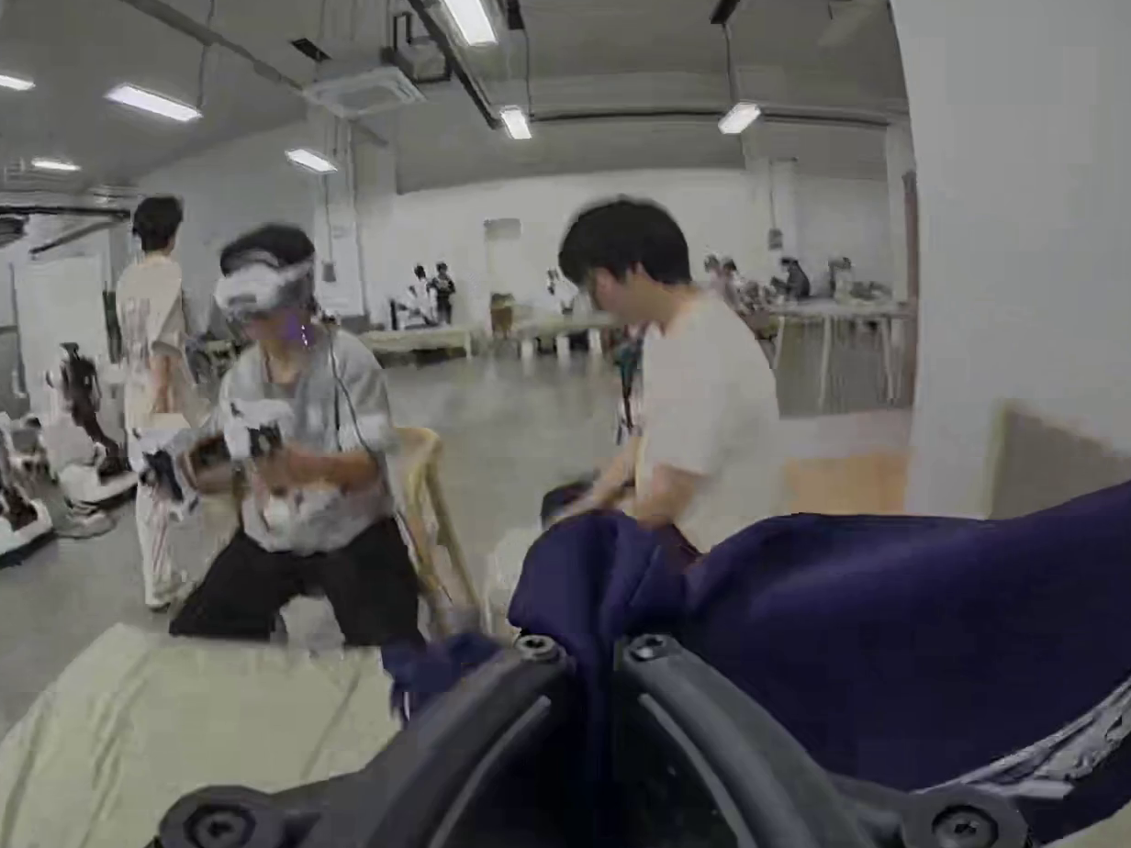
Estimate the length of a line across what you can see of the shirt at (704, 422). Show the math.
Physical size ≈ 26.7 cm
Endpoints: (642, 422), (778, 422)
Size in the image = 778 - 642 = 136 px
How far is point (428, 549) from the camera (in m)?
1.189
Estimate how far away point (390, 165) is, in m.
7.729
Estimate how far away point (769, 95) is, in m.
7.689
